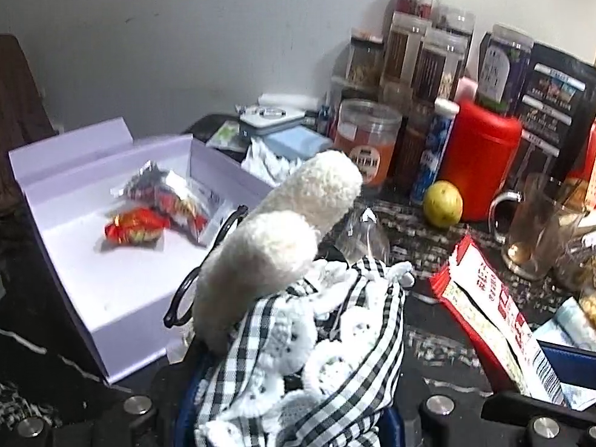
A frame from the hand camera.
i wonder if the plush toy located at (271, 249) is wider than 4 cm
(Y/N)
N
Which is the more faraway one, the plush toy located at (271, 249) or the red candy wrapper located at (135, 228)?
the red candy wrapper
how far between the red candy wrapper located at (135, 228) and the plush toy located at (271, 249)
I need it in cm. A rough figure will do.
30 cm
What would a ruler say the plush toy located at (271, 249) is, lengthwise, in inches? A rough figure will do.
2 in
